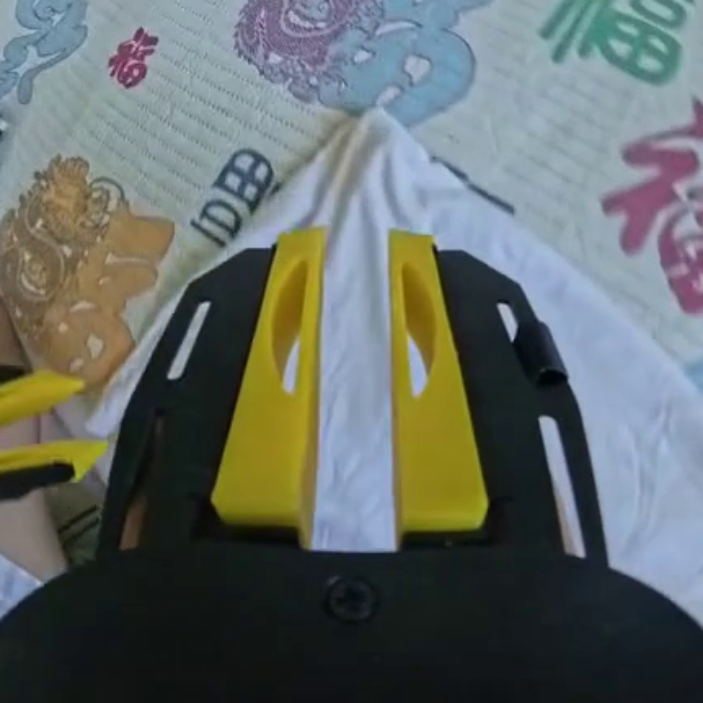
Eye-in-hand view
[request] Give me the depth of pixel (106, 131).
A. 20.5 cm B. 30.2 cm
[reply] B
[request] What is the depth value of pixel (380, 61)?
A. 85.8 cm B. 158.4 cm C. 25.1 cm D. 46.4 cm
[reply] C
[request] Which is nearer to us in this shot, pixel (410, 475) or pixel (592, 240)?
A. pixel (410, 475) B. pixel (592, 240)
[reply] A
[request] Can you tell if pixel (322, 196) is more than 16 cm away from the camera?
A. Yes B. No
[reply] A
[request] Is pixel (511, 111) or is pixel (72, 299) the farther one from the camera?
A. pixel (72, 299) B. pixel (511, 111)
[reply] A
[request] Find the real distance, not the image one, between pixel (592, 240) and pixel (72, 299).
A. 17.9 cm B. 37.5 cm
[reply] B
